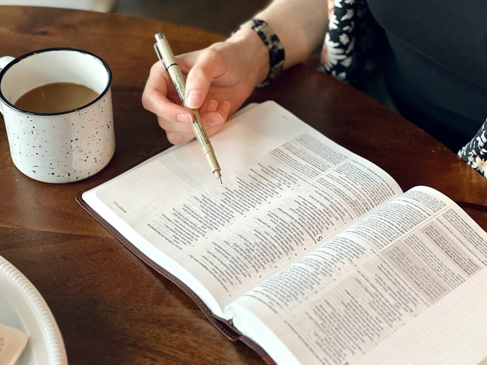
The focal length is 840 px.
Query: What depth does the camera see the black and white floral wristband near 270,46 at? Round it.
Result: 0.75 m
Query: Which has the lower depth value, the surface at 180,218 or the surface at 262,75?
Result: the surface at 180,218
Query: From this vantage point, how far off is the pen near 180,90? Round it.
Result: 0.66 m
Query: What depth does the camera see the surface at 262,40 at? Round it.
Result: 0.75 m
